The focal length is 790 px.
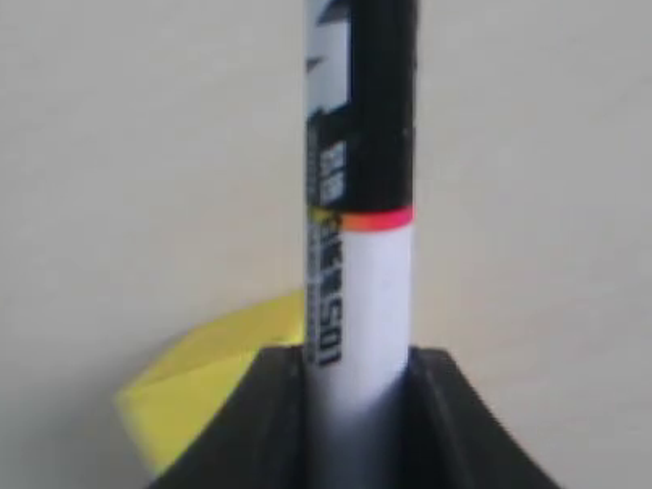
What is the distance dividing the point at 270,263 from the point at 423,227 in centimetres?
5.7

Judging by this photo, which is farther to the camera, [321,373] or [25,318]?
[25,318]

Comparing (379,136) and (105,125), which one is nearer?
(379,136)

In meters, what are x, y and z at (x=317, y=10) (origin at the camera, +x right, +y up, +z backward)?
(-0.001, 0.028, -0.093)

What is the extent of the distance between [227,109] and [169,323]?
85 mm

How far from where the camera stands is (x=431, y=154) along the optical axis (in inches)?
10.08

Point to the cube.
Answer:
[212,386]

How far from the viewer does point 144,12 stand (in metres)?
0.269

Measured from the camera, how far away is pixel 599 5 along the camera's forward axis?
0.229 meters

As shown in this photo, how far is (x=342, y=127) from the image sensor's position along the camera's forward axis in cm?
9.4

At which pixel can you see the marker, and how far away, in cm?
(359, 167), 9.5 cm

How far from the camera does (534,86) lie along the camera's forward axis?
240mm

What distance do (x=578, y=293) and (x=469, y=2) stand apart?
98 mm

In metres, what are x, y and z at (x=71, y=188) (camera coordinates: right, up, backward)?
(-0.093, 0.021, -0.297)

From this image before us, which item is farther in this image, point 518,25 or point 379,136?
point 518,25

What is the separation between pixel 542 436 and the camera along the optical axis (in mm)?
271

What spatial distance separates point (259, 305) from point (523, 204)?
0.325 feet

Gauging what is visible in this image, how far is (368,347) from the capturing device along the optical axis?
0.332ft

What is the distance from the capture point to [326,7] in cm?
9.1
